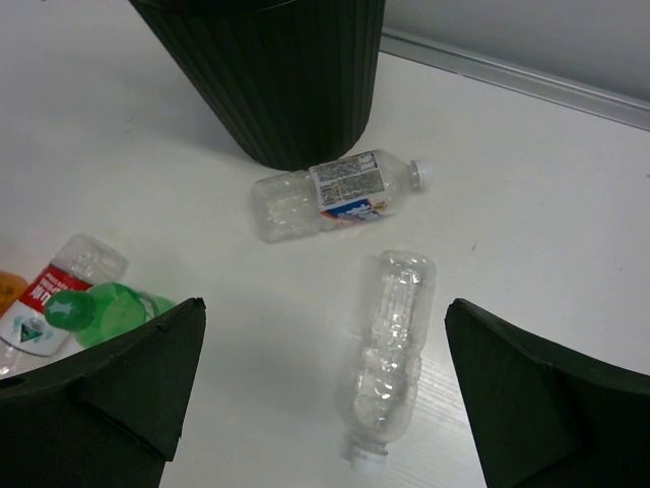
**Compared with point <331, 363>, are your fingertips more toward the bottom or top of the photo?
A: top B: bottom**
A

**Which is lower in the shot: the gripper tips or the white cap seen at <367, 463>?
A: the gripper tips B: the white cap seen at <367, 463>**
B

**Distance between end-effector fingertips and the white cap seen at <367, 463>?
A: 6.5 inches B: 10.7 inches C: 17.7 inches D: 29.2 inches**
B

